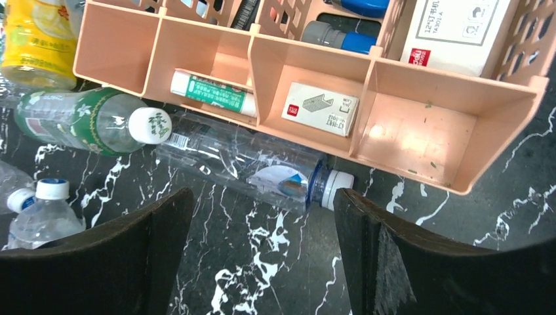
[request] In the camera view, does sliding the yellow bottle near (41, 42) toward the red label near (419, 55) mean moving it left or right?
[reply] right
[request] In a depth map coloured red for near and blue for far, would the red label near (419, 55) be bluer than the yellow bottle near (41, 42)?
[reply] no
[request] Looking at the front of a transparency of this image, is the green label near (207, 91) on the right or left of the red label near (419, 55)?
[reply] left
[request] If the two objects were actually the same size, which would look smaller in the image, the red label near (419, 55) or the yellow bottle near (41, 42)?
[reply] the yellow bottle
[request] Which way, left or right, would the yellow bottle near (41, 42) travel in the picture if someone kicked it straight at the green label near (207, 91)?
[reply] right
